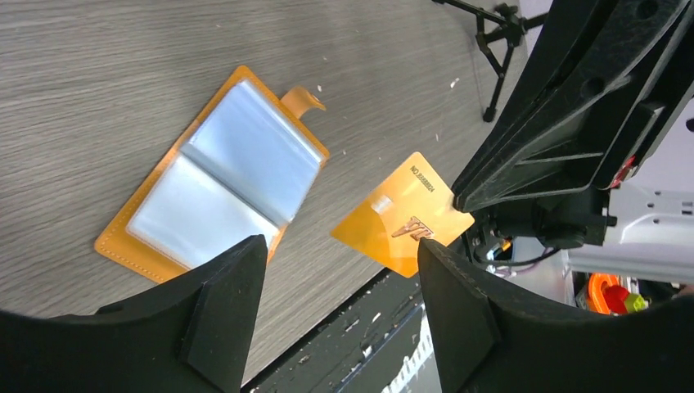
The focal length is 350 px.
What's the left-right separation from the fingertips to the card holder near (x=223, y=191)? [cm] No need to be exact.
left: 8cm
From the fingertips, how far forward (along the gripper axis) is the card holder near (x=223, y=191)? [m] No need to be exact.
0.08m
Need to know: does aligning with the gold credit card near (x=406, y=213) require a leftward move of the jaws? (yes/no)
no
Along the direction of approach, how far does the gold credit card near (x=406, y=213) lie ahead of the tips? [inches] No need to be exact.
1in
